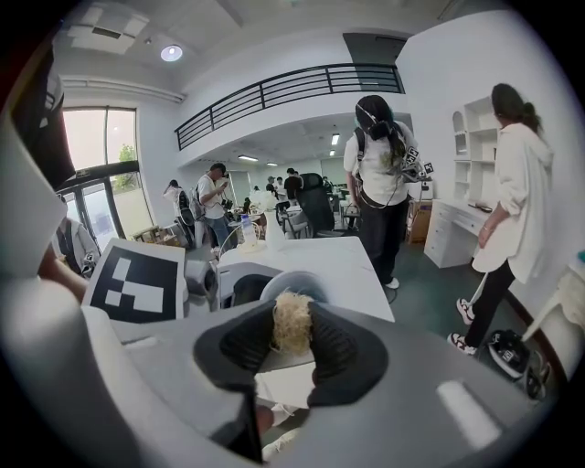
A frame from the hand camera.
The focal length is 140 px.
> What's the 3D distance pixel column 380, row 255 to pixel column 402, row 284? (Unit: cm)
58.2
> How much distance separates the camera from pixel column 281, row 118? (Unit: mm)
2401
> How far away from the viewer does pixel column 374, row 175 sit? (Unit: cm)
78.1
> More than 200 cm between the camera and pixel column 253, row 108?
yes
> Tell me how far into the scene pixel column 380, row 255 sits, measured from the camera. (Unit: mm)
989
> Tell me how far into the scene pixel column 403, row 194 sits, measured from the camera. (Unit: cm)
78.7
